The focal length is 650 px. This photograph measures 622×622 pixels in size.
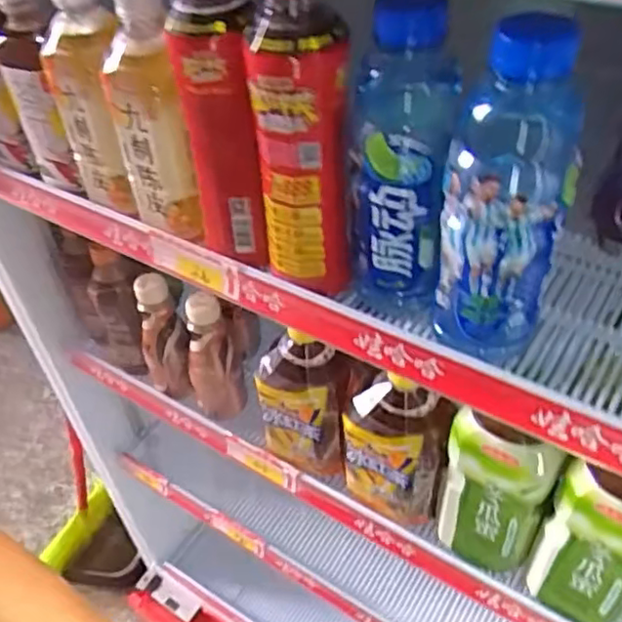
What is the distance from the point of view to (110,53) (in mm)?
477

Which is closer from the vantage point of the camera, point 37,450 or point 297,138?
point 297,138

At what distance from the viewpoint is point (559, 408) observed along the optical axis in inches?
15.53

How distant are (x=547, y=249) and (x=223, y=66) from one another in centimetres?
22.4

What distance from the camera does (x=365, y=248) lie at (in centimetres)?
45.0

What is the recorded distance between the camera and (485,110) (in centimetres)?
34.8

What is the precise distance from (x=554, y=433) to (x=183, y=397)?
461 mm

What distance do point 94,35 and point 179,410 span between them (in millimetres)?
413

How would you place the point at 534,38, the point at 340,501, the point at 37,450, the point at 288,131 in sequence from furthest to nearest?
1. the point at 37,450
2. the point at 340,501
3. the point at 288,131
4. the point at 534,38

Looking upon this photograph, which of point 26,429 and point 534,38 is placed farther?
point 26,429

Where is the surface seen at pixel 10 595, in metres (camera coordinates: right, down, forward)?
(-0.168, 0.158, 0.353)

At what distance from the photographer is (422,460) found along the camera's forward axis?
54.0 centimetres

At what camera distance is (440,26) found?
13.86 inches

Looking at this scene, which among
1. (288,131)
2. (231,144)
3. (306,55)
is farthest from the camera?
(231,144)

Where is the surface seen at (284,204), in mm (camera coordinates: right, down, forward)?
(-18, -72, 442)

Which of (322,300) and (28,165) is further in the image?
(28,165)

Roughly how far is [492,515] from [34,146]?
513 mm

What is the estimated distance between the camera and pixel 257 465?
2.285 feet

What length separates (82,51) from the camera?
0.481 meters

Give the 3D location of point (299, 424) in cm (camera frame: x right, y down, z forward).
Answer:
(-1.1, 10.7, 61.1)

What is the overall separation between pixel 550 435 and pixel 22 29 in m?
0.500

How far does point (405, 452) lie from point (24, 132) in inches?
17.26

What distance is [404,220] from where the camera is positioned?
1.361ft
